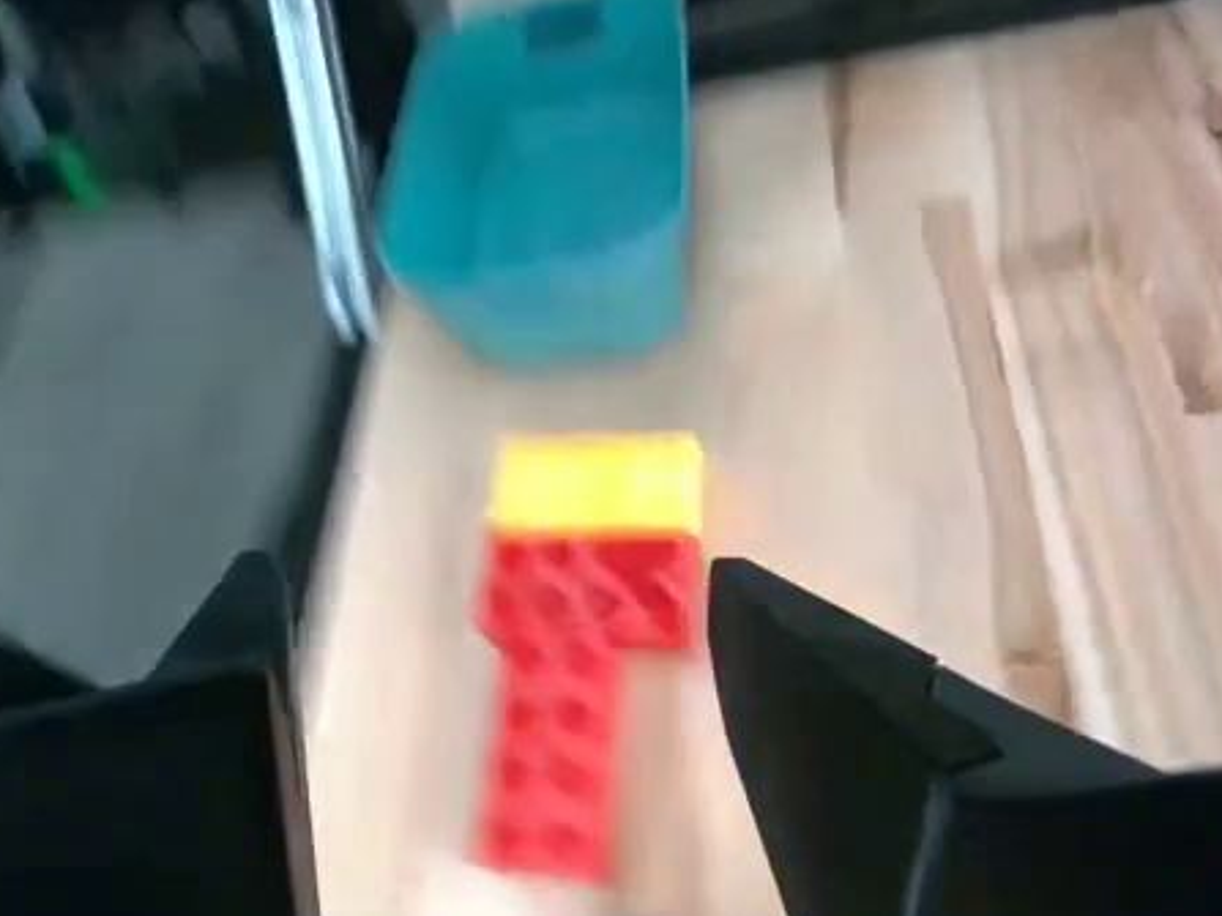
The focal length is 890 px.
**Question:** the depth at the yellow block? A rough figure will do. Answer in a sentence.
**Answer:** It's 28 centimetres away.

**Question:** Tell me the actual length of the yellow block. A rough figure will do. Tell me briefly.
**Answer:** Probably 7 centimetres.

